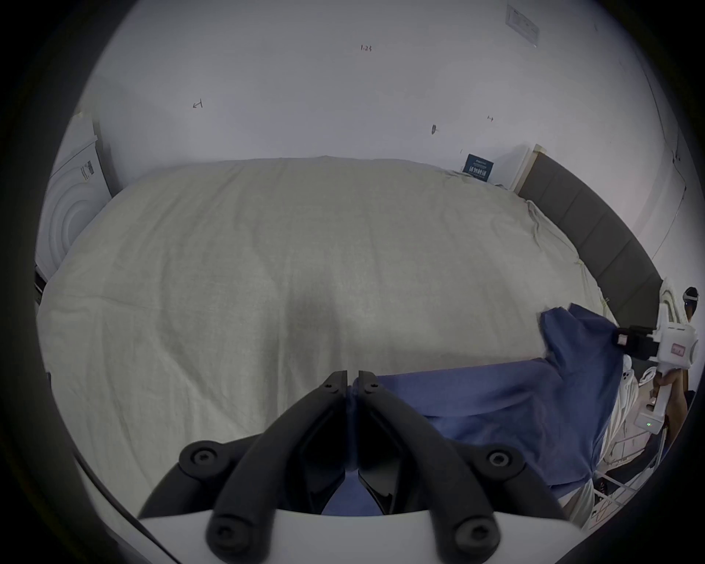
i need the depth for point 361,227 Along the camera's viewing axis, point 361,227 is 41.0 centimetres out.
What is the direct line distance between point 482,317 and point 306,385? The Euclidean distance from point 482,317 to point 306,385 measures 29.8 centimetres.
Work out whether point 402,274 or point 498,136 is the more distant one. In this photo, of point 402,274 and point 498,136, the more distant one is point 498,136.
